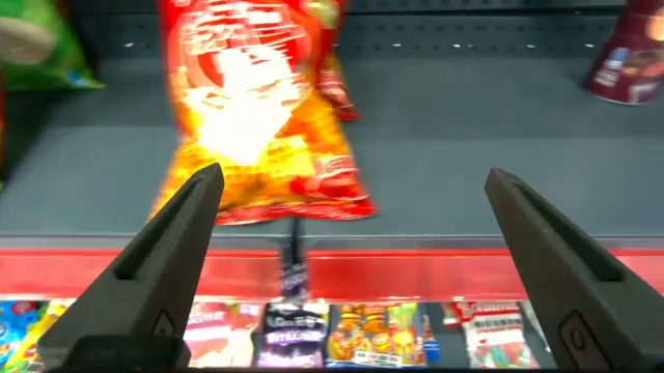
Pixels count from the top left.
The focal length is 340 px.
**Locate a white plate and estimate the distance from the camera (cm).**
I can't find the white plate in this picture.

**Pixel (56,236) closer than 14 centimeters to the lens? Answer yes or no.**
No.

